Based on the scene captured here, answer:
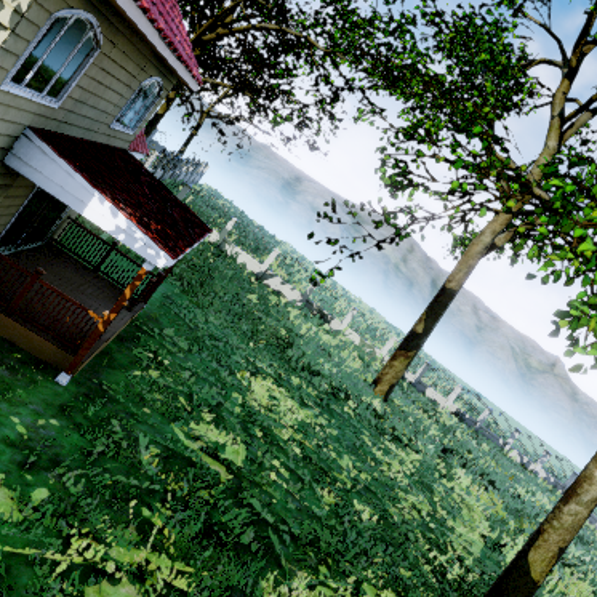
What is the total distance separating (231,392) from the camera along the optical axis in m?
15.0

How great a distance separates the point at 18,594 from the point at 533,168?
24625mm

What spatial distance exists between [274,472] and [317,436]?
4.05 metres

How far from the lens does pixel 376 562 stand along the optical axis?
11.7 m

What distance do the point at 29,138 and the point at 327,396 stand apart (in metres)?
14.4

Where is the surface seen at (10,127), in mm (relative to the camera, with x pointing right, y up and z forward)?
(-4536, 2764, 8858)

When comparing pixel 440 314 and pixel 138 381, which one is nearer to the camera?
pixel 138 381

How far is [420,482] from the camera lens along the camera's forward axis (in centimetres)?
1887

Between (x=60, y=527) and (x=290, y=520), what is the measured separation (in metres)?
4.88

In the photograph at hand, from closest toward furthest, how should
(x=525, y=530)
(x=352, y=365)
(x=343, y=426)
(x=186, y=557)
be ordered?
(x=186, y=557) → (x=343, y=426) → (x=525, y=530) → (x=352, y=365)

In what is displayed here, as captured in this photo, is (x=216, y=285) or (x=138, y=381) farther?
(x=216, y=285)

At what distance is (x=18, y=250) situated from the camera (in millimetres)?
13202

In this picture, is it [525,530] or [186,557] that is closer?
[186,557]

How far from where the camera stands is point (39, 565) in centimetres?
683

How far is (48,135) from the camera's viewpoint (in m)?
9.93

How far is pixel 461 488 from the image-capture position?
20703 millimetres

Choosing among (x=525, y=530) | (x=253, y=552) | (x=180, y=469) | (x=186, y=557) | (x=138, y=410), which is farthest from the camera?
(x=525, y=530)

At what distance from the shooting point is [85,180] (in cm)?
952

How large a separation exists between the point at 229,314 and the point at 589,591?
57.2ft

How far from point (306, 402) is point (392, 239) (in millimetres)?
7445

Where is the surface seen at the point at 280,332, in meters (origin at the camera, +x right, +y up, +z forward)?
(-0.67, -1.58, 24.81)

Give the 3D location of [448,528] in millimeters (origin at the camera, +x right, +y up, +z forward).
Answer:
(5011, -7555, 16498)

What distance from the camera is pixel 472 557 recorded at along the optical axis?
1578 cm
